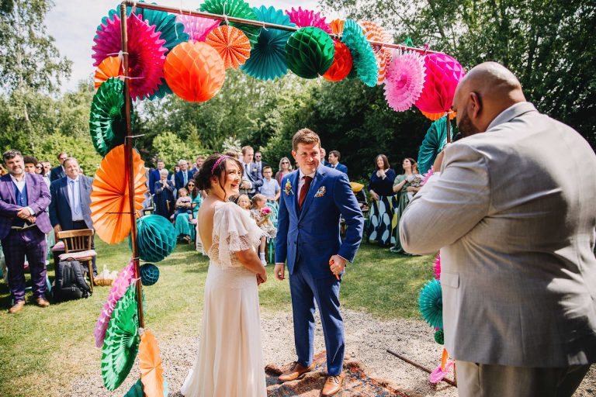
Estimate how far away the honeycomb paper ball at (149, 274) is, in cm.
262.3
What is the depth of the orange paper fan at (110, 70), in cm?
239.6
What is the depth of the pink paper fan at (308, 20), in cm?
301.6
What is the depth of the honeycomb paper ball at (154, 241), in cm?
251.2
